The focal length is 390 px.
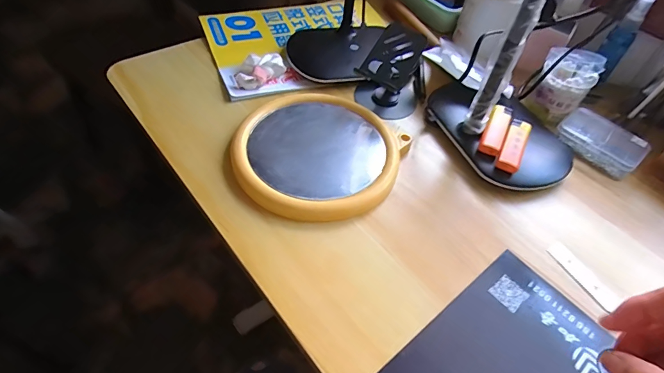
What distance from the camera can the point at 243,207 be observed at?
0.384 m

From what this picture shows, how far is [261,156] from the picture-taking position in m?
0.421

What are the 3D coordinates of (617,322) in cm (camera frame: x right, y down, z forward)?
(17.6, 8.4, 24.1)

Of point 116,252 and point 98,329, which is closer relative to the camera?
point 98,329

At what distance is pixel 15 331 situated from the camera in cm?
106.2

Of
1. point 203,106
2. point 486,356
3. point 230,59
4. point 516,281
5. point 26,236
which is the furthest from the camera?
point 26,236

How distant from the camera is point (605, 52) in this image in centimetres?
53.7

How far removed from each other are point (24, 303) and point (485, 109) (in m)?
1.301

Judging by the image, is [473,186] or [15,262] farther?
[15,262]

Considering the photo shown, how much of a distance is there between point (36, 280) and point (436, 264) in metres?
1.264

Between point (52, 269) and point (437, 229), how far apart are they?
4.098ft

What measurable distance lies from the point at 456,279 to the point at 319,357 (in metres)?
0.145

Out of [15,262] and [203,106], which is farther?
[15,262]

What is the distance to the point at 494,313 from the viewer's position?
34.5 centimetres

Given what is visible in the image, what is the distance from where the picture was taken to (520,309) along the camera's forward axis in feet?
1.144

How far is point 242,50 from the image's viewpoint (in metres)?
0.566

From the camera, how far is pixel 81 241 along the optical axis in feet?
4.070

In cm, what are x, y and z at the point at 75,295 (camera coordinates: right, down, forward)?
(-75.9, 32.1, 115.8)

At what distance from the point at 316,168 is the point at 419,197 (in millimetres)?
117

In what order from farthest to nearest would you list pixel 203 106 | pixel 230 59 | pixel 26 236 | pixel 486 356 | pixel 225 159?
pixel 26 236 → pixel 230 59 → pixel 203 106 → pixel 225 159 → pixel 486 356

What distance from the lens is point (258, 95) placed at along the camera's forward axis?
507mm

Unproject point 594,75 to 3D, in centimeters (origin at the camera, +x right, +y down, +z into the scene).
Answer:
(31.9, -13.5, 47.6)

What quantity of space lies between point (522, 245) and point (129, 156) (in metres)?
1.313
